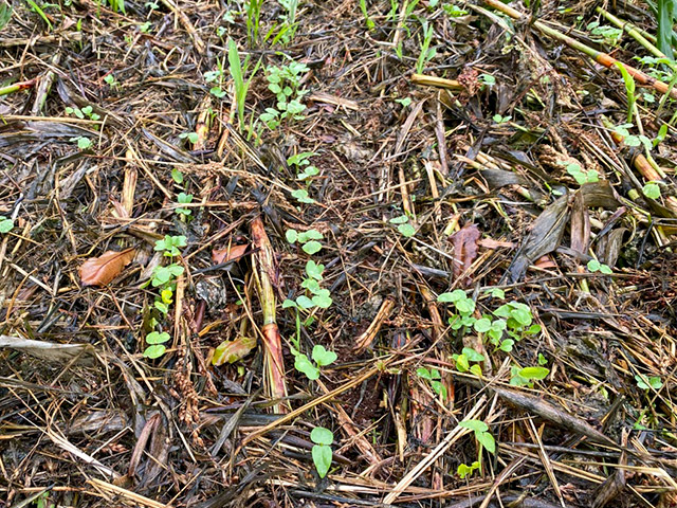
the small green sprout located at <322, 449> observed depth:
47.9 centimetres
est. distance the small weed located at <285, 94> to the flattened stem located at <269, 314>:
33.6 centimetres
the flattened stem located at <269, 314> depth (from camera):
55.7 centimetres
nearer of the small weed located at <285, 94> and the dead leaf located at <541, 237>:
the dead leaf
the green seedling located at <239, 77> depth (from camera):
68.2 centimetres
distance camera to point <482, 84>:
73.4 centimetres
range delta point <230, 269> minus point <584, 431>:
10.3 centimetres
